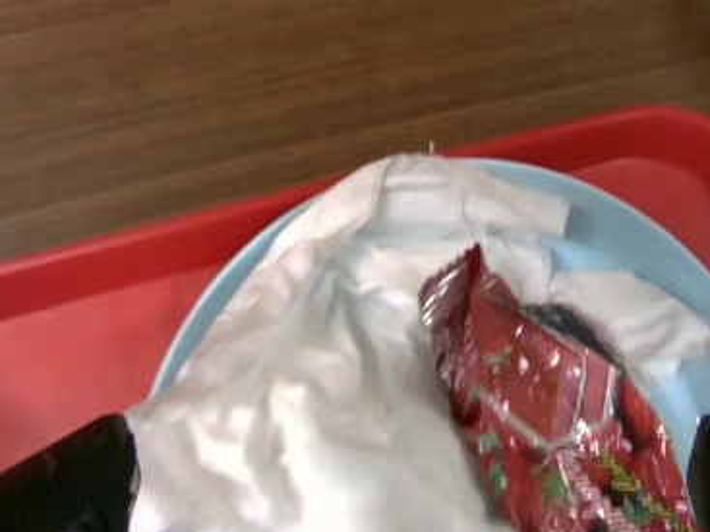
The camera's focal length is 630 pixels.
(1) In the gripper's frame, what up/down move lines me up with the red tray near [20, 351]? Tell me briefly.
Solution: You'd move 4.5 centimeters down.
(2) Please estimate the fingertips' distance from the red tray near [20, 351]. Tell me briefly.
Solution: Around 15.3 centimeters, I'd say.
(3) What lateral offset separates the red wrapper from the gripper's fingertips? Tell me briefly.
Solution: For the red wrapper: 4.2 centimeters right.
